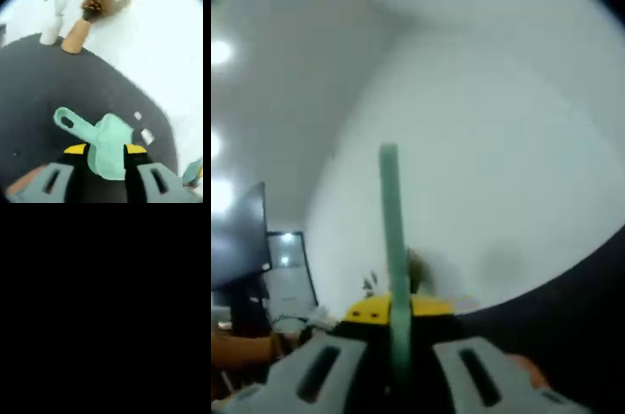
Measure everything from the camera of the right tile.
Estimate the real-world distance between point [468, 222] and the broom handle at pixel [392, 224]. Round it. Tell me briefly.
About 60 centimeters.

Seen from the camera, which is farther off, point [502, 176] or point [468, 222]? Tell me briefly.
Farther: point [468, 222]

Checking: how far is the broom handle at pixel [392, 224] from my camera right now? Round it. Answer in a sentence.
Its depth is about 8 centimeters.

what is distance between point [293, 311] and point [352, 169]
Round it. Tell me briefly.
Roughly 204 centimeters.

